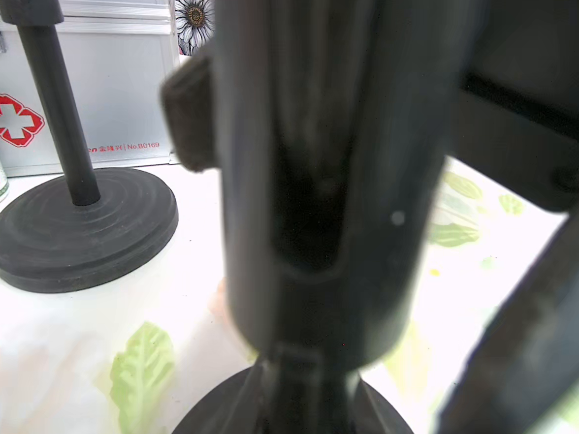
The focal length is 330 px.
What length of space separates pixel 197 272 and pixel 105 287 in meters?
0.054

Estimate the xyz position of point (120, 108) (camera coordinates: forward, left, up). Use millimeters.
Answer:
(283, 143, 87)

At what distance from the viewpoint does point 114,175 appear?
268 mm

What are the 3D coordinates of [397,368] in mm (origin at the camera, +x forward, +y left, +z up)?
(179, -57, -74)

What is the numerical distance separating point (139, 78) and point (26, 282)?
0.525 ft

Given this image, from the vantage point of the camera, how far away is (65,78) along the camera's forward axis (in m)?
0.193

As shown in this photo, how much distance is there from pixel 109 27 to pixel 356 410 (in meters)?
0.287

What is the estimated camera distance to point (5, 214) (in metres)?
0.233

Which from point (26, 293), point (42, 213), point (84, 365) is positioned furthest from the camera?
point (42, 213)

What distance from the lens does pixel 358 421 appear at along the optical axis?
2.82 inches

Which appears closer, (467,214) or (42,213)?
(42,213)

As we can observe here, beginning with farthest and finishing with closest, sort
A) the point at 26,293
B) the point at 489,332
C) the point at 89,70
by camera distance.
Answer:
the point at 89,70 → the point at 26,293 → the point at 489,332

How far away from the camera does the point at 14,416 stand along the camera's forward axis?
0.523ft

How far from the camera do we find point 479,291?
0.223m

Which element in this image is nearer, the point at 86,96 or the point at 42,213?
the point at 42,213

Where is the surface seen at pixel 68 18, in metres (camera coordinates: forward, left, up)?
(0.238, 0.160, 0.136)

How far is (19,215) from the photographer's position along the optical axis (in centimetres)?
23.2

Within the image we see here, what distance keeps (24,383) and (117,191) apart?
12.4 cm

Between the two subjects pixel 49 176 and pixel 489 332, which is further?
pixel 49 176

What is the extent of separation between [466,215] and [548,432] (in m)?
0.164

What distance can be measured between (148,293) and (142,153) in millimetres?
148

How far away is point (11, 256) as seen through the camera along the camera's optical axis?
209 millimetres

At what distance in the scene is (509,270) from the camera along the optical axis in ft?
0.780
